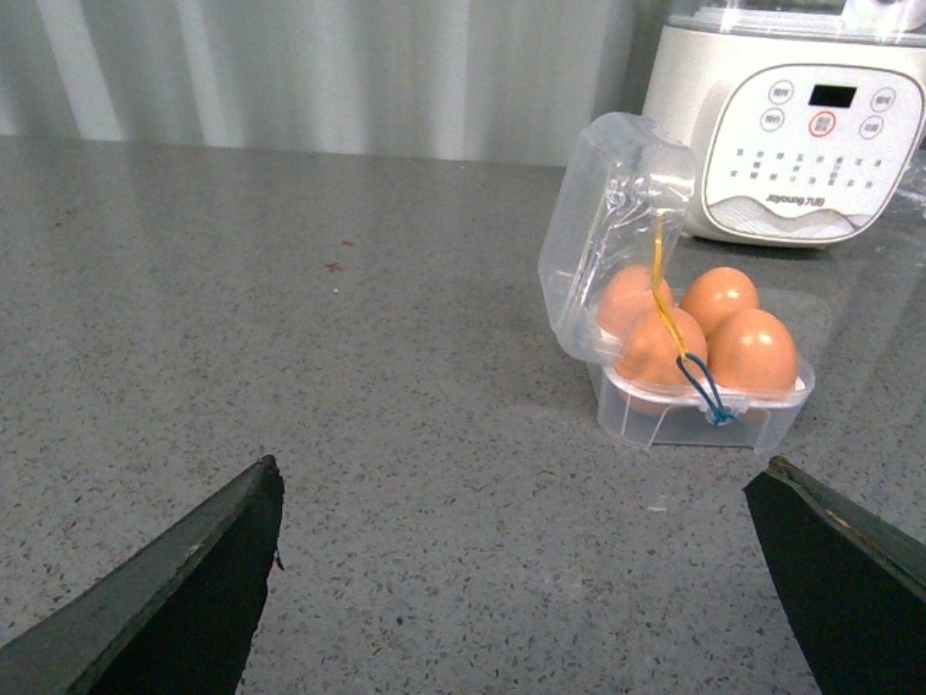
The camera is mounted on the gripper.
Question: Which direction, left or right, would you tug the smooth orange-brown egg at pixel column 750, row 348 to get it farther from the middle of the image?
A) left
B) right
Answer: B

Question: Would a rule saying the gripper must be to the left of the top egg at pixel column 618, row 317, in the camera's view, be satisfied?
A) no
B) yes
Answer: B

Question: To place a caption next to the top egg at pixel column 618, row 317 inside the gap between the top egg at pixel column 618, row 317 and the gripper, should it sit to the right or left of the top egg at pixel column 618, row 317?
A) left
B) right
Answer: A

